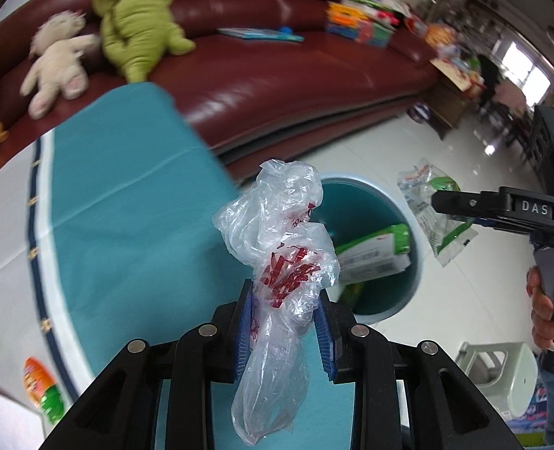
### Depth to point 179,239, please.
20.3 cm

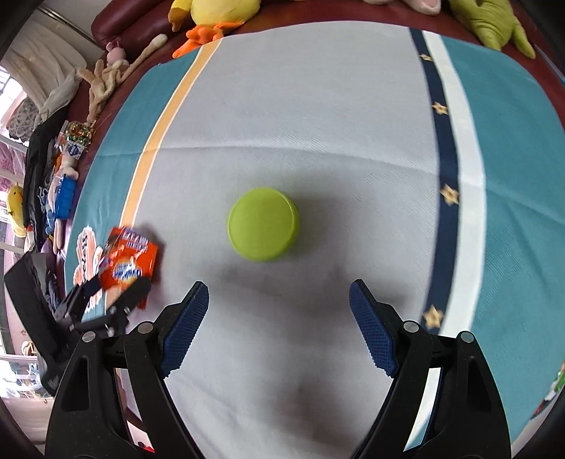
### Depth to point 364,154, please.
15.4 cm

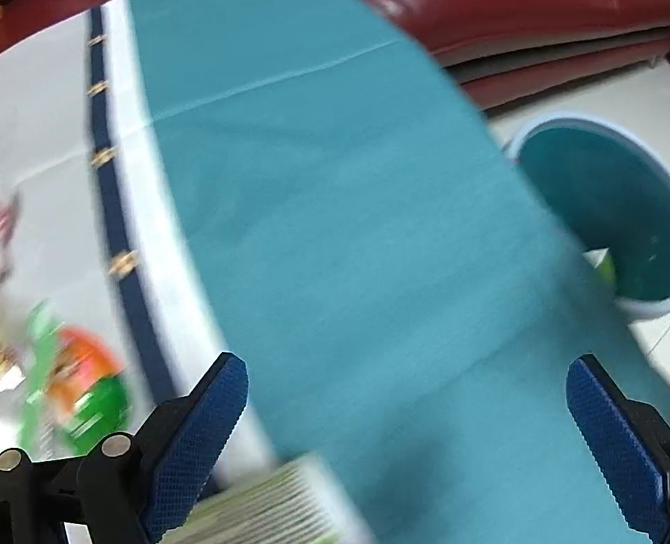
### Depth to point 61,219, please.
23.1 cm

